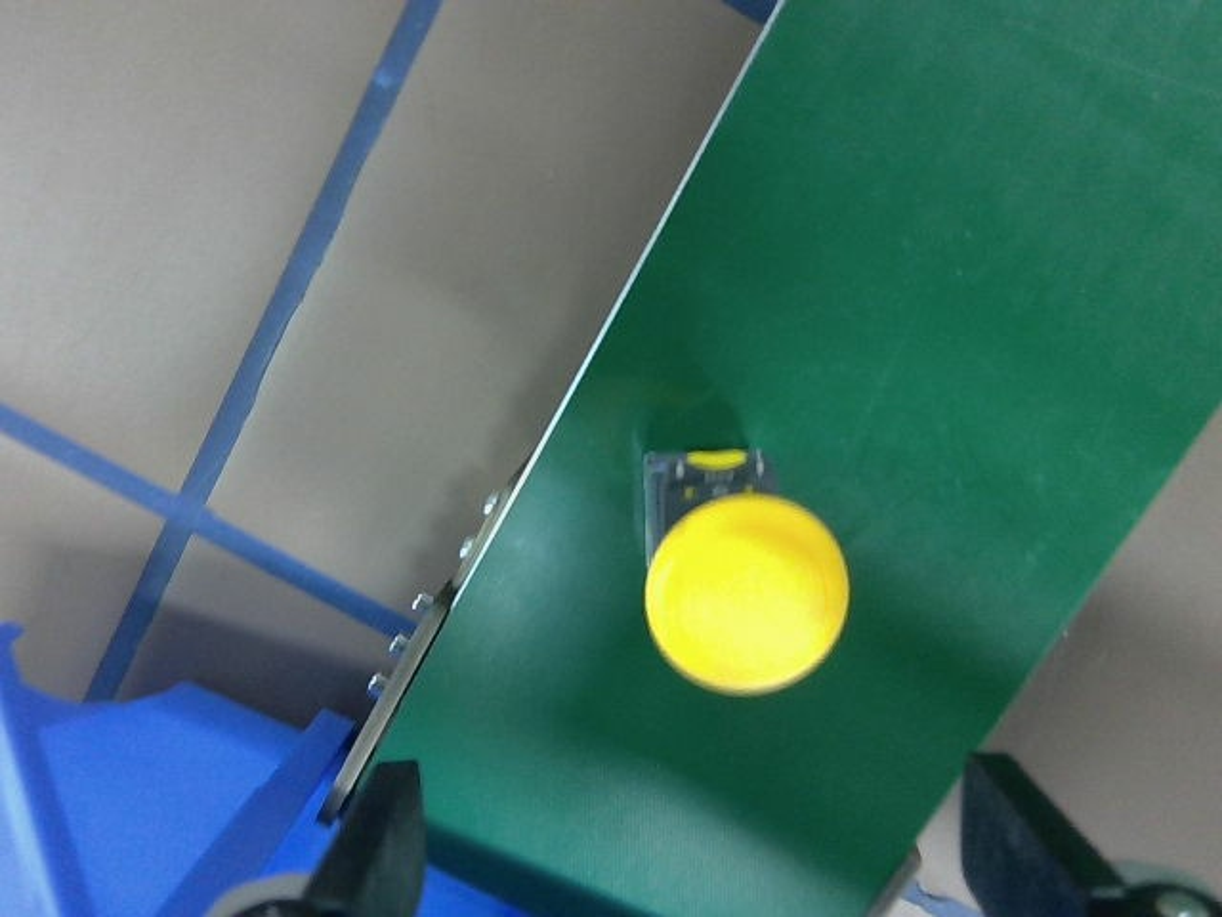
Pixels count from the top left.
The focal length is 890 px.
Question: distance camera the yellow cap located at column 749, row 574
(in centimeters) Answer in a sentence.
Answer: In camera coordinates, the yellow cap located at column 749, row 574 has a depth of 17.2 cm.

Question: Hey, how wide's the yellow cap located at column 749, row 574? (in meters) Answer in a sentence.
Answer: The yellow cap located at column 749, row 574 is roughly 0.039 m across.

